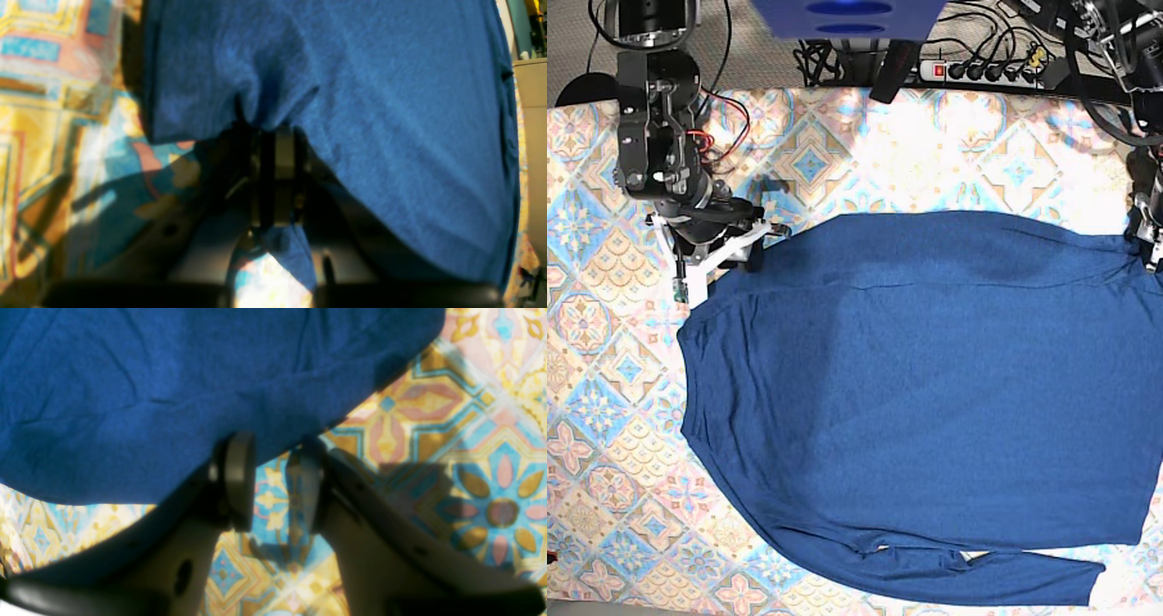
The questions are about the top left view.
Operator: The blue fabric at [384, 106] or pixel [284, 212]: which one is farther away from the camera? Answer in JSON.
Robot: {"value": "blue fabric at [384, 106]"}
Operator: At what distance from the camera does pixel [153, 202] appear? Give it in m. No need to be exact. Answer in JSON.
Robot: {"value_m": 0.09}
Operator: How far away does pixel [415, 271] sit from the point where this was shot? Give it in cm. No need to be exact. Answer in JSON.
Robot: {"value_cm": 5}
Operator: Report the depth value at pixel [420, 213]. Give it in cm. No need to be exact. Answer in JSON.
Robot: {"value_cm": 23}
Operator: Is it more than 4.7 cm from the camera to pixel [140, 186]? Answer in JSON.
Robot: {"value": true}
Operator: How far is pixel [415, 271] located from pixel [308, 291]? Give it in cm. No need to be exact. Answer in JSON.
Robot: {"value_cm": 10}
